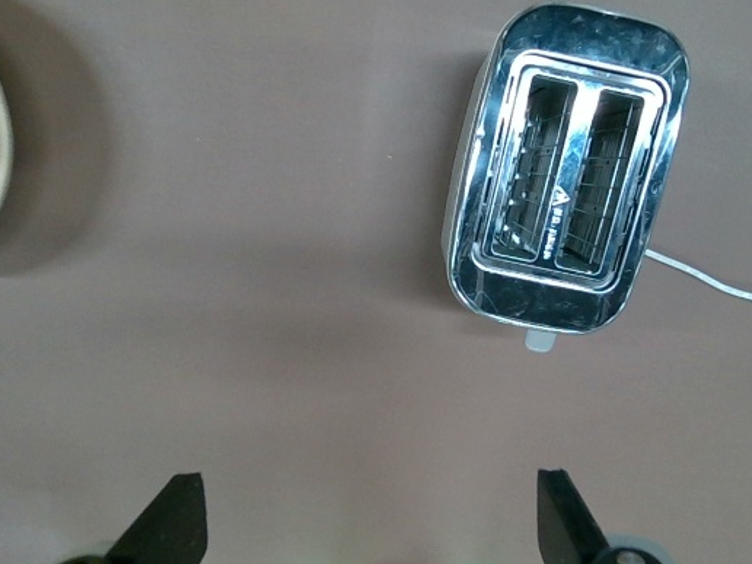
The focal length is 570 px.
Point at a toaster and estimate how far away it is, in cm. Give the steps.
Pixel: (566, 165)
Endpoints: (518, 325), (603, 11)
Apparent span = √((603 − 518)² + (325 − 11)²) = 325 px
Actual span ≈ 24.5 cm
Depth = focal length × actual span ÷ apparent span = 570 × 24.5 ÷ 325 = 43.0 cm
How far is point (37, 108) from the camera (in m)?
0.61
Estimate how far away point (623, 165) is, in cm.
44.5
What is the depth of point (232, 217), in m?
0.63
